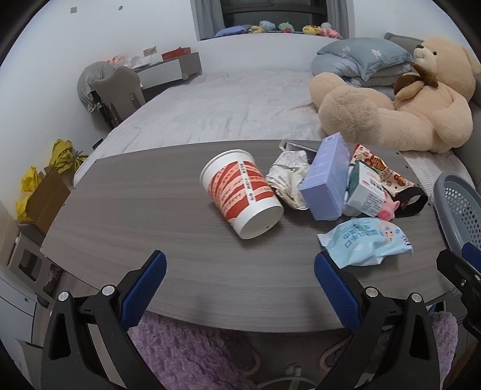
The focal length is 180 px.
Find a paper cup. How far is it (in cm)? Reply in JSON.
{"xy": [231, 178], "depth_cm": 18.4}
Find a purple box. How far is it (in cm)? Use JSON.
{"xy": [323, 187], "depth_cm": 16.0}
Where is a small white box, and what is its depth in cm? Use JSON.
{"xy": [364, 188], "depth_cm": 15.6}
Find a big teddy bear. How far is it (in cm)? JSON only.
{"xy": [369, 124], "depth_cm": 33.8}
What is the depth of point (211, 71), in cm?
143.9
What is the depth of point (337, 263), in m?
0.13
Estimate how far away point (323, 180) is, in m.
0.16
